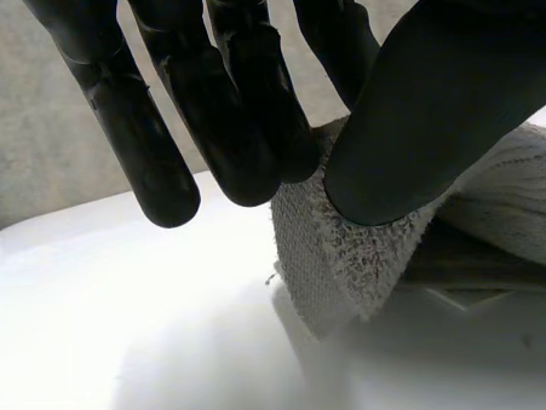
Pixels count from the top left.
* **farther one between pixel (248, 356) and pixel (493, 388):** pixel (248, 356)
* **pixel (252, 271) vs pixel (21, 182) nearer:** pixel (252, 271)
* **estimated depth of pixel (101, 403) (cm):** 24
* **nearest to cam (pixel (115, 168)|pixel (398, 342)):** pixel (398, 342)
